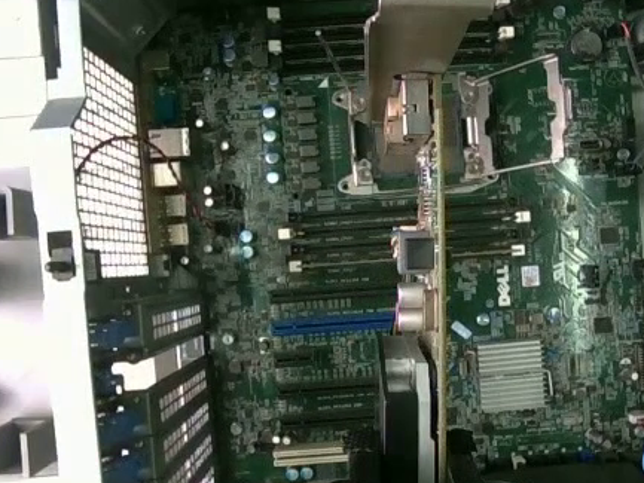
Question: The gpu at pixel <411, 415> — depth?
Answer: 0.130 m

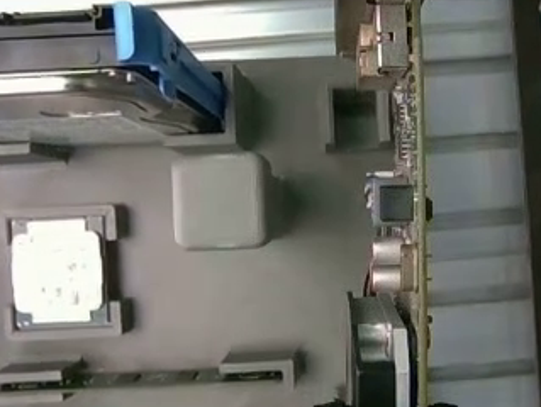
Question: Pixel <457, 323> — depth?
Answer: 0.338 m

